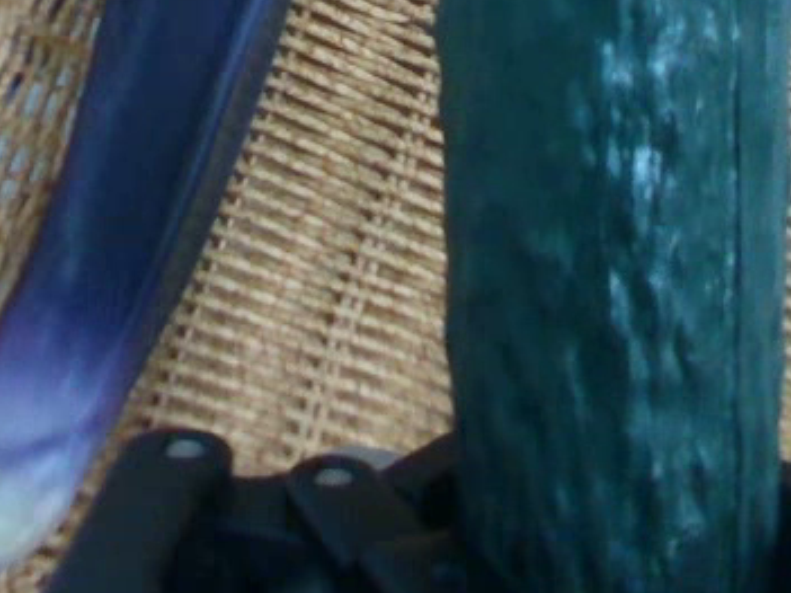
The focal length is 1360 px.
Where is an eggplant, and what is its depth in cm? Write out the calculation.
Pixel: (131, 181)
Opposite edges: (59, 177), (208, 230)
Apparent size = √((208 - 59)² + (230 - 177)²) = 158 px
Real size ≈ 3.3 cm
Distance = focal length · real size / apparent size = 1360 · 3.3 / 158 = 28.4 cm
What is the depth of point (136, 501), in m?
0.13
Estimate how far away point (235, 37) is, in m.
0.29
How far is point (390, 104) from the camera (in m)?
0.31
